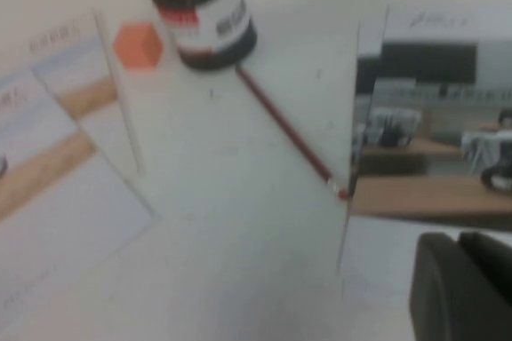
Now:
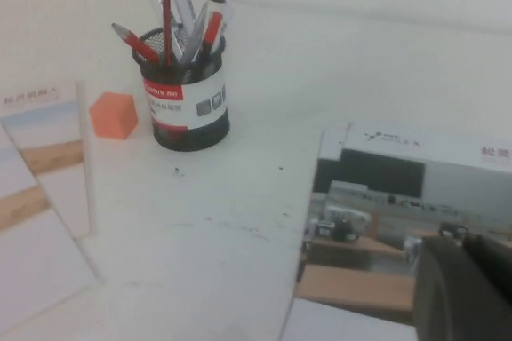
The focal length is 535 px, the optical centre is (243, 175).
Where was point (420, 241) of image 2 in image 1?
[477, 134]
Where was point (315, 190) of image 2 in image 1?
[358, 93]
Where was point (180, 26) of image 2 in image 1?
out of view
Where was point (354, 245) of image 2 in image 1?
[406, 150]
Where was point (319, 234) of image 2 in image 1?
[368, 143]
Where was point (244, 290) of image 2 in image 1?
[297, 213]
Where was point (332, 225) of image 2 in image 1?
[381, 130]
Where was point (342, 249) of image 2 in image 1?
[394, 155]
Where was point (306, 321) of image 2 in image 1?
[364, 237]
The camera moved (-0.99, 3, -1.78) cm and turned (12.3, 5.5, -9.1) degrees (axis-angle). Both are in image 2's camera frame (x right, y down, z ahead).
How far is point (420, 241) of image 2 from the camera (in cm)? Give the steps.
Same point in image 1: (477, 134)
Lens distortion: small
Corrected for the turn = (477, 134) rotated by (-12.3, -5.5, 9.1) degrees = (415, 281)
Disparity in y = 281 − 241 = 40 px
Pixels from centre = 281 − 175 = 106 px
Depth = (focal length × move down − pixels from centre × move ahead) / disparity = (535 × 3 − 106 × (-1.78)) / 40 = (1605 − (-188.68)) / 40 = 1793.68 / 40 = 44.8 cm
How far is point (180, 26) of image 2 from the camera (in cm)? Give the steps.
Same point in image 1: out of view, so can't triangulate
Depth by eye ≈ 51.1 cm
